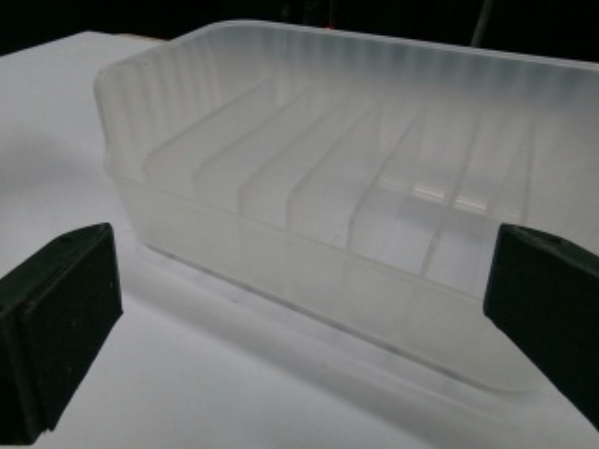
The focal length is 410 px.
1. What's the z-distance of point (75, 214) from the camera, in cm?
25.9 centimeters
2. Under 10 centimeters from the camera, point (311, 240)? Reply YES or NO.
NO
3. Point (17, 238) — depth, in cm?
23.9 centimeters
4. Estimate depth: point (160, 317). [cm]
20.1 centimeters
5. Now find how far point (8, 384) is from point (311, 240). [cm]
11.4 centimeters
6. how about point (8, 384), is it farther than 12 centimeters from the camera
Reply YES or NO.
NO
